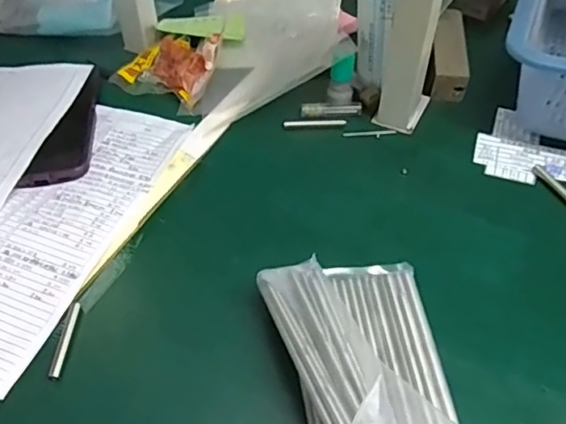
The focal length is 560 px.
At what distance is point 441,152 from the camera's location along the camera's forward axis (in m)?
0.517

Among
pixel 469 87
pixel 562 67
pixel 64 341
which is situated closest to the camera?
pixel 64 341

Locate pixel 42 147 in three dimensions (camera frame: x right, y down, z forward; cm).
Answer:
(-22.6, -6.0, 51.4)

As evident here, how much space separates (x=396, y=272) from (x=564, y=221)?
0.508 ft

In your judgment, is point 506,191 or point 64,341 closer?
point 64,341

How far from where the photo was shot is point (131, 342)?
391mm

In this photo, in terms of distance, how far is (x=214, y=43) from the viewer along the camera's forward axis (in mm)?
586

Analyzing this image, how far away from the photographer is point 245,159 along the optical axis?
20.18 inches

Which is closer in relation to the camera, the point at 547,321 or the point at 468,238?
the point at 547,321

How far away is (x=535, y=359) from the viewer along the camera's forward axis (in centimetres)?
38.2

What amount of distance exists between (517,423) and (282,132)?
315mm

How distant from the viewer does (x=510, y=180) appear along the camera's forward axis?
1.624 feet

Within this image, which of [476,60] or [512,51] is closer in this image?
[512,51]

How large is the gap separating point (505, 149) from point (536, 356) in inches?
8.19

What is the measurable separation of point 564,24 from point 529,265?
1.181 feet

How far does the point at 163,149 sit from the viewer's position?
0.525m

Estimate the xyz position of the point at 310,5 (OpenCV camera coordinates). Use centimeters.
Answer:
(3.1, -24.2, 66.3)

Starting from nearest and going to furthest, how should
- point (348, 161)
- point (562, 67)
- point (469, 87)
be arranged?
point (562, 67)
point (348, 161)
point (469, 87)

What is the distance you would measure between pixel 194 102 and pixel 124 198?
13.2cm

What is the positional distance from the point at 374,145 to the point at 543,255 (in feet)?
0.568

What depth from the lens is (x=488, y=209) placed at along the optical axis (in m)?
0.476

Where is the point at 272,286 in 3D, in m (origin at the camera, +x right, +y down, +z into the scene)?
(-0.008, 0.051, 0.377)

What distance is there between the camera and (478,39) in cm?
60.5
